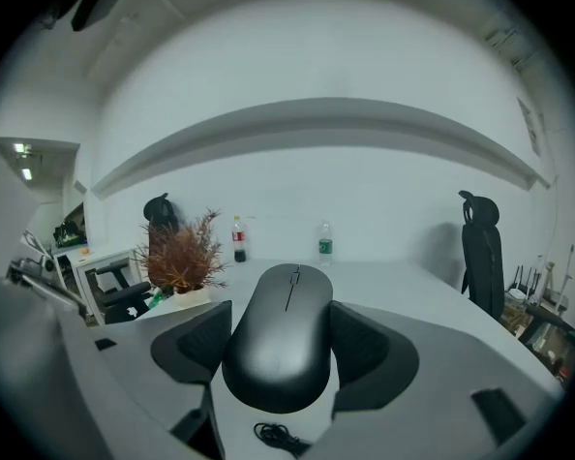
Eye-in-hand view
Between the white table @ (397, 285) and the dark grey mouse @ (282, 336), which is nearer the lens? dark grey mouse
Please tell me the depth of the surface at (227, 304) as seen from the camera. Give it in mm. 83
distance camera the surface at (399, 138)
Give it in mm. 582
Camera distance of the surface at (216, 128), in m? 0.640
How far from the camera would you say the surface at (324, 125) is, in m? 0.632
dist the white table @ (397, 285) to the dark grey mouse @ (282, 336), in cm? 56.9
